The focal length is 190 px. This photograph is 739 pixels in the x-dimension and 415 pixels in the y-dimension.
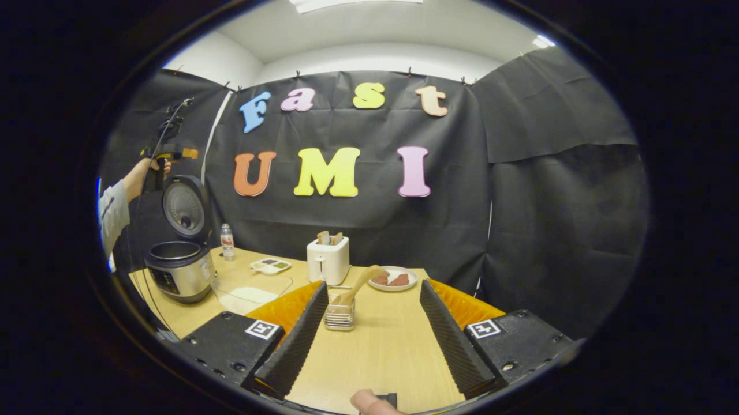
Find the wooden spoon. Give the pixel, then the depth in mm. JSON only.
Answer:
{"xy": [361, 282], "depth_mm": 392}

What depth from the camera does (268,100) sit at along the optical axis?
964 mm

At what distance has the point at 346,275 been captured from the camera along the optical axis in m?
0.750

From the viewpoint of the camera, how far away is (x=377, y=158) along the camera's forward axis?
3.190 ft

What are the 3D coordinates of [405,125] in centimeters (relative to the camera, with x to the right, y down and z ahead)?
(19.7, -57.3, 97.4)

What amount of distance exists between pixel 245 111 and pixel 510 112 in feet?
5.904

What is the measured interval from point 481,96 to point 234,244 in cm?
203.4

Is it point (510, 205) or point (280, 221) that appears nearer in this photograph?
point (510, 205)

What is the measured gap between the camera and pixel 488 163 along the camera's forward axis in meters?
0.923

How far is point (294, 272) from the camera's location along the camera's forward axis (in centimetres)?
70.7

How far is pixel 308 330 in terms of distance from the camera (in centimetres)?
8.8

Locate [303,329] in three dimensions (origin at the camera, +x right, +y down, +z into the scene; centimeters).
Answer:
(-4.0, 7.8, 8.1)

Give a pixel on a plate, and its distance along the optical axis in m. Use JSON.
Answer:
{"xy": [393, 274], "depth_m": 0.740}

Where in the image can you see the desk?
(381, 351)

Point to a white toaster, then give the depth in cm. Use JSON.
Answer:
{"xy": [327, 259], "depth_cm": 61.8}

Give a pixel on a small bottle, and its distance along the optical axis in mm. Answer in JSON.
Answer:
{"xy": [227, 240], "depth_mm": 677}

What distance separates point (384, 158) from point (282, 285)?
2.786 feet

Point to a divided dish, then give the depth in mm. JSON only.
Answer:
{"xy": [269, 264], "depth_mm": 719}

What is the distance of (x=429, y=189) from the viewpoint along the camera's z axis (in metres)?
0.941

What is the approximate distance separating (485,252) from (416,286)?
1.844ft

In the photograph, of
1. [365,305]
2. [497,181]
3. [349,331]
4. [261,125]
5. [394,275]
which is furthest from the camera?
[261,125]

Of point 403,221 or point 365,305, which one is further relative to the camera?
point 403,221

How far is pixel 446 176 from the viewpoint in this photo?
945 millimetres
